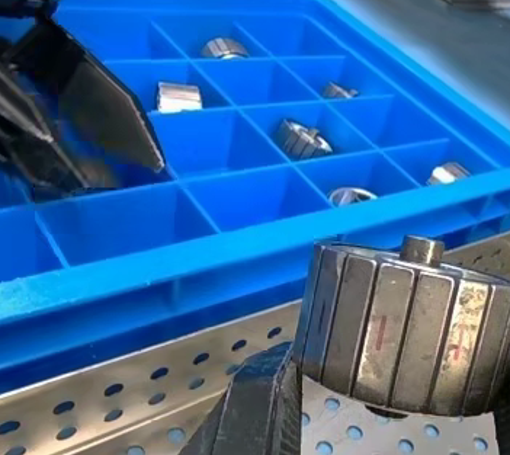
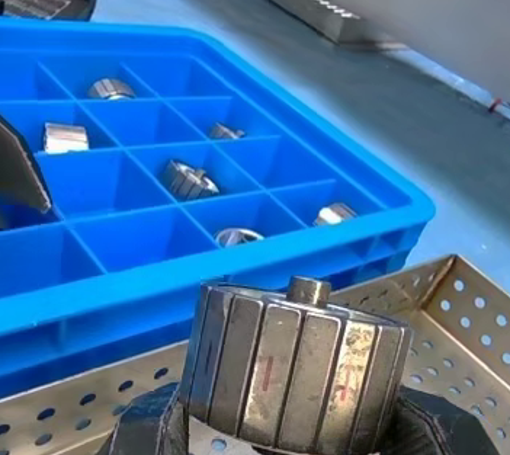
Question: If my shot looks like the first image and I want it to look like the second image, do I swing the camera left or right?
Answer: Right

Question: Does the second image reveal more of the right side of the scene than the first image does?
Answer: Yes

